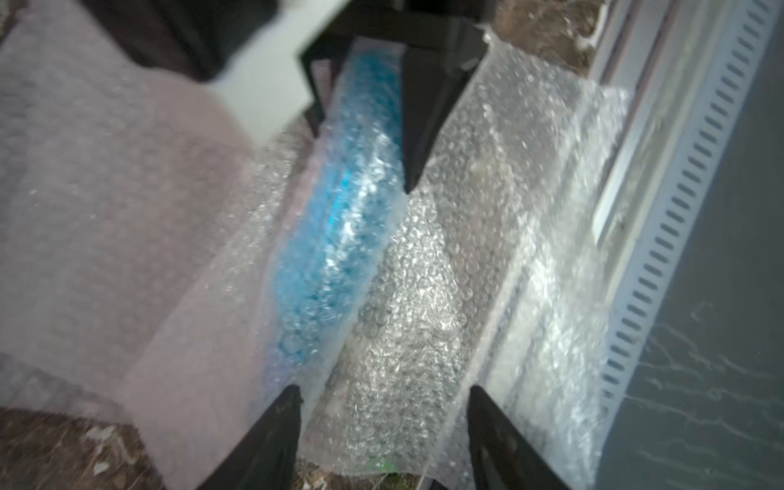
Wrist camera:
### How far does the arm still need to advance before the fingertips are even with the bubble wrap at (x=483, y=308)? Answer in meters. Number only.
0.101

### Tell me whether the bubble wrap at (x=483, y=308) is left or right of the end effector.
right

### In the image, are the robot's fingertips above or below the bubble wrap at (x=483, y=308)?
below

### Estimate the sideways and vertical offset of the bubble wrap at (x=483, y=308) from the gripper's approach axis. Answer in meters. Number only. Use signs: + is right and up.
[0.075, -0.045]

